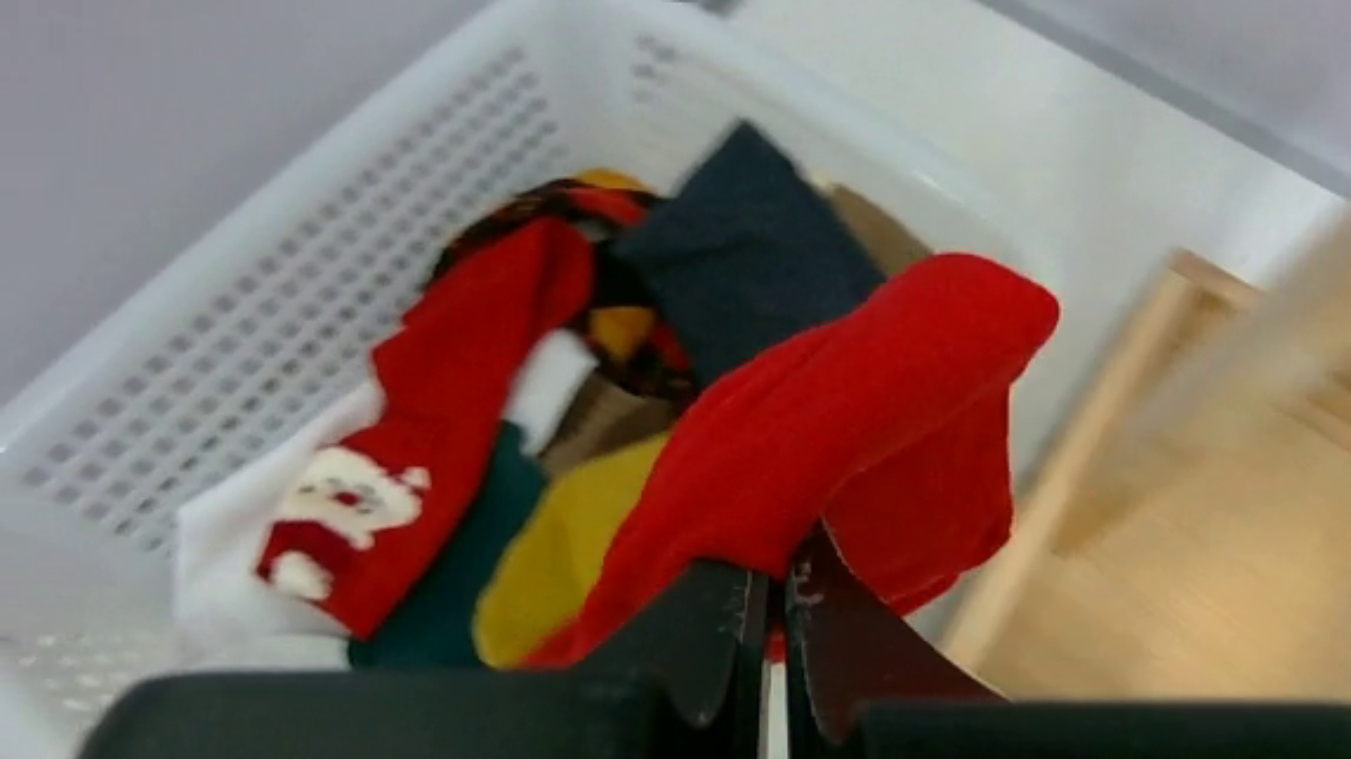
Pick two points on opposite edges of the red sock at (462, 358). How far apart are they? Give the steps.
Real size ≈ 17.5 cm
Edges: (315, 601), (547, 220)
Apparent size = √((547 - 315)² + (601 - 220)²) = 446 px
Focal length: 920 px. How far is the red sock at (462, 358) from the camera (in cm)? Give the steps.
Distance = focal length · real size / apparent size = 920 · 17.5 / 446 = 36.1 cm
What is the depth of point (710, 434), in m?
0.115
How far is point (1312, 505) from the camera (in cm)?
42.1
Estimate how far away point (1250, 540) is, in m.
0.413
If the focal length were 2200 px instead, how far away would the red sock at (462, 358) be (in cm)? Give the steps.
Distance = focal length · real size / apparent size = 2200 · 17.5 / 446 = 86.3 cm
